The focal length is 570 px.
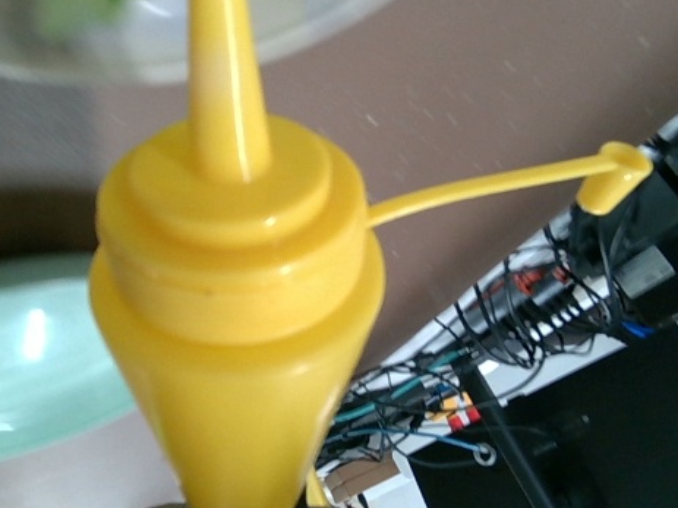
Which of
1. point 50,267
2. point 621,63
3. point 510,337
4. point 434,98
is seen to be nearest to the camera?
point 50,267

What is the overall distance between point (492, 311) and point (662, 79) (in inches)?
15.85

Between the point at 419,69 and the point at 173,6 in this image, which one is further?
the point at 419,69

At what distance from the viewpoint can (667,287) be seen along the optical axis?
0.553 metres

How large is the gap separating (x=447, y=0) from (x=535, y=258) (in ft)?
1.615

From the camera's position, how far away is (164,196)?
75 mm

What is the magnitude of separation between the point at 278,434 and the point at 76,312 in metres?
0.221

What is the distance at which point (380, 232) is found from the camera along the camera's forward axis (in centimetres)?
38.4

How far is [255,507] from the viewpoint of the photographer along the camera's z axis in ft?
0.325

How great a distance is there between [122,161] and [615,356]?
89.4 centimetres

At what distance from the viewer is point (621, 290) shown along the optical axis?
1.893 feet

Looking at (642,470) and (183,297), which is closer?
(183,297)

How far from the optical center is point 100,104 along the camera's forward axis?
0.182 metres

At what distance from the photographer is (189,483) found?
0.316ft

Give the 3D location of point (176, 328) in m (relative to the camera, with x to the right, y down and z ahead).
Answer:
(-0.023, 0.010, 0.077)

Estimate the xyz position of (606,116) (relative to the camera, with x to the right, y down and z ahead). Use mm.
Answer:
(179, -92, 396)

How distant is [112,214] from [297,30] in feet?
0.345

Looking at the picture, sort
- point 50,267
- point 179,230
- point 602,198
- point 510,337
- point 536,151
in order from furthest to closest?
point 510,337 > point 536,151 > point 50,267 > point 602,198 > point 179,230

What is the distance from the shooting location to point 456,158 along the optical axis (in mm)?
342

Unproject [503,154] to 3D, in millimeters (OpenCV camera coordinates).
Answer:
(103, -63, 369)

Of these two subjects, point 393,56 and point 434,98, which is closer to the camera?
point 393,56

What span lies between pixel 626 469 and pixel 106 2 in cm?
92.2

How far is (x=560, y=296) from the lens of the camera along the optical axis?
0.706 m
